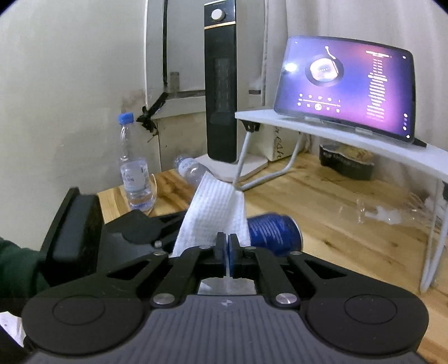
From where the picture was taken, the white textured wipe @ (x=212, y=210) is about 138 mm away.
Of the point at (x=204, y=332) and the point at (x=220, y=82), the lower depth value goes to the point at (x=204, y=332).
Checking the point at (x=386, y=244) against the wooden table @ (x=321, y=201), the farther from the camera turns out to be the wooden table @ (x=321, y=201).
The camera depth at the point at (x=327, y=200) is 470 mm.
Looking through the camera, the point at (x=47, y=196) is about 470 mm away.
